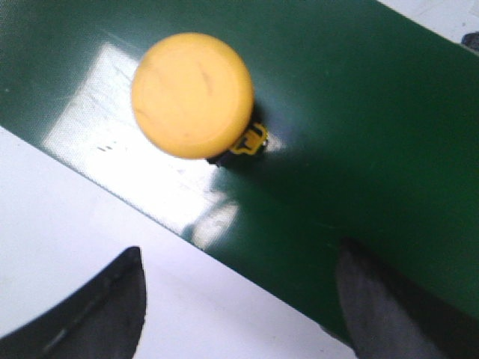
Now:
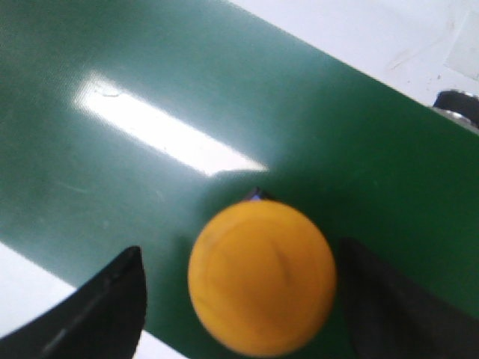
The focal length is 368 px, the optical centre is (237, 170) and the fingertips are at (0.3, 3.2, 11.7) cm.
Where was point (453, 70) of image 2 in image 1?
[477, 17]
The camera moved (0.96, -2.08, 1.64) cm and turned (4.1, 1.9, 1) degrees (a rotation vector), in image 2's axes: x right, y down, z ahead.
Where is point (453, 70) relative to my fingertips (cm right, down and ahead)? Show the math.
In image 1: (477, 17)
Lens distortion: small
Corrected for the turn = (477, 17) rotated by (-4.1, -1.9, -1) degrees = (452, 46)
Disparity in y = 46 - 70 = -24 px
Pixels from centre = 46 - 170 = -124 px
Depth = (focal length · move down - pixels from centre · move ahead) / disparity = (368 · (-2.08) - (-124) · 1.64) / (-24) = (-765.44 - (-203.36)) / (-24) = -562.08 / (-24) = 23.4 cm
Right of the camera = (x - centre x) · depth / focal length = (453 - 237) · 23.4 / 368 = 13.7 cm
Down from the camera = (y - centre y) · depth / focal length = (70 - 170) · 23.4 / 368 = -6.4 cm
Offset = (right, down, depth) - fingertips = (13.7, -6.4, 23.4) - (0.3, 3.2, 11.7) = (13.4, -9.6, 11.7) cm
Between the fingers? no
